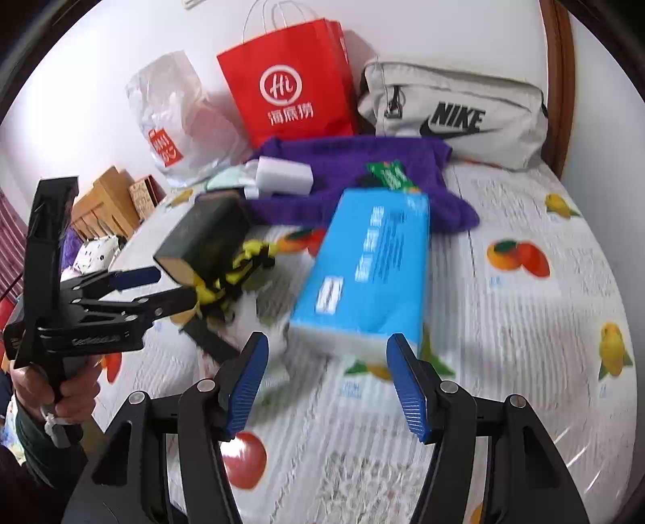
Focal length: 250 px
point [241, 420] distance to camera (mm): 69
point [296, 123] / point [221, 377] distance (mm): 483
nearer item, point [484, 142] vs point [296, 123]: point [484, 142]
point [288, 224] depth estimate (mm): 318
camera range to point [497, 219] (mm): 252
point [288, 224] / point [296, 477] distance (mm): 282
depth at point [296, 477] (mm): 138
